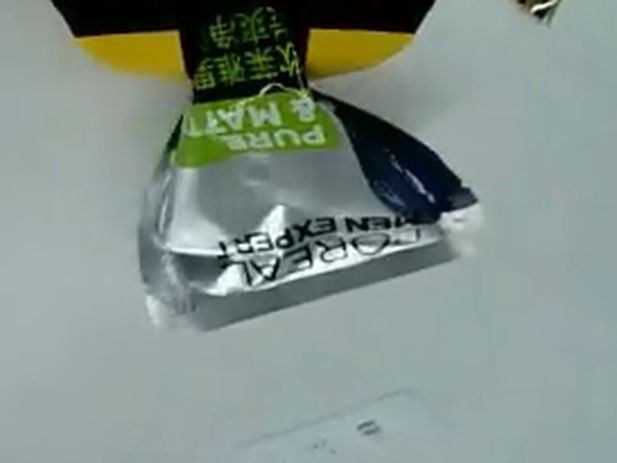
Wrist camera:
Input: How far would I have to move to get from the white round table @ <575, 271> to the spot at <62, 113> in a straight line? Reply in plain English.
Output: Approximately 257mm.
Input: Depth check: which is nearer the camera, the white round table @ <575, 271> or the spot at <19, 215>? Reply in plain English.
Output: It looks like the spot at <19, 215> is nearer.
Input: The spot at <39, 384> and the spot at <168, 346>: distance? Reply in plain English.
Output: My estimate is 113mm.
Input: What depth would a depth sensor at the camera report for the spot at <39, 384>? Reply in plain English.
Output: It's roughly 274mm from the lens.
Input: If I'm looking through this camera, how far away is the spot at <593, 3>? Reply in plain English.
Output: The depth is 148mm.
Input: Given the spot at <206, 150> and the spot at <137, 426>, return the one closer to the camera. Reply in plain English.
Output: The spot at <206, 150> is nearer the lens.
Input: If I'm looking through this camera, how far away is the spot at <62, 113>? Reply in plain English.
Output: 170mm, roughly.
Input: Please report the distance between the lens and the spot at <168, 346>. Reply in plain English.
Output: Depth: 251mm.
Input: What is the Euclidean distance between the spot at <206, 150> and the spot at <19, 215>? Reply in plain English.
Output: ~148mm
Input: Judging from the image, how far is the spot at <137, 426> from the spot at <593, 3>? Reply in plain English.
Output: My estimate is 360mm.
